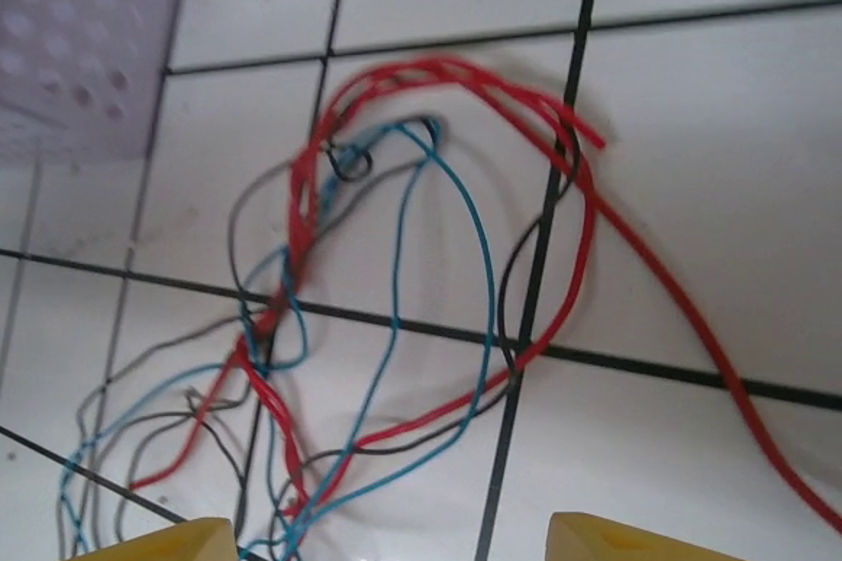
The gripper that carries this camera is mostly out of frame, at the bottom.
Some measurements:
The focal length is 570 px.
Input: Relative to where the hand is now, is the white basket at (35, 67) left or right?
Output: Left for the white basket at (35, 67).
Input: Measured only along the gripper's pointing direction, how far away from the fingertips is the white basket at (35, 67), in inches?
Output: Still 7.0 in.
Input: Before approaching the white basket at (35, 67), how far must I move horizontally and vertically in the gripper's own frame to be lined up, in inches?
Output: The gripper should go 5.4 in to the left and 2.6 in up.
